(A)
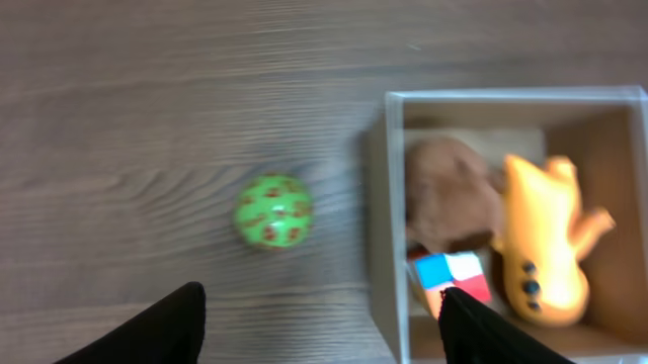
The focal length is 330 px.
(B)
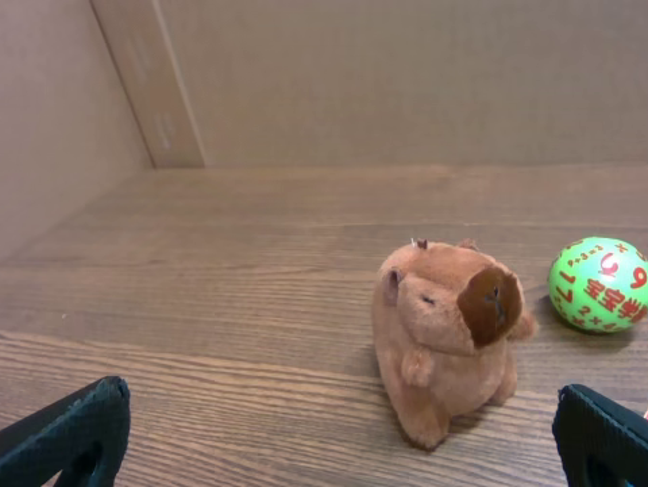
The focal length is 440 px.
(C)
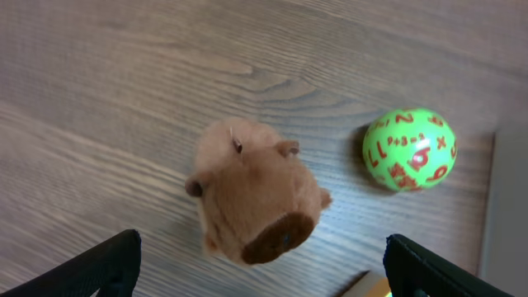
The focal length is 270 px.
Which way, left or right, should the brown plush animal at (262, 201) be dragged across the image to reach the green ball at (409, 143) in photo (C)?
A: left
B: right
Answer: B
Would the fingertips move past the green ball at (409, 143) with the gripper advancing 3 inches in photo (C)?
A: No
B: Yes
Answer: A
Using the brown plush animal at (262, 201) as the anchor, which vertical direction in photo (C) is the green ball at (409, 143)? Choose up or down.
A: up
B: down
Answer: A
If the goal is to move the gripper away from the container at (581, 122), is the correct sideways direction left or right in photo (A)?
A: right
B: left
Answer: B
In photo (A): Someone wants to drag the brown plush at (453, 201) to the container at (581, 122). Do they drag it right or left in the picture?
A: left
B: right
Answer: B
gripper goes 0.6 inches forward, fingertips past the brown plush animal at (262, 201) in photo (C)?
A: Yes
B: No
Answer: B
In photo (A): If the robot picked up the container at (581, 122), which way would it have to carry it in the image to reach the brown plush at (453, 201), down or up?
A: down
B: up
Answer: A
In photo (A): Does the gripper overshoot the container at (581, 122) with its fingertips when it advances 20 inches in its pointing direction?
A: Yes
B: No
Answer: A
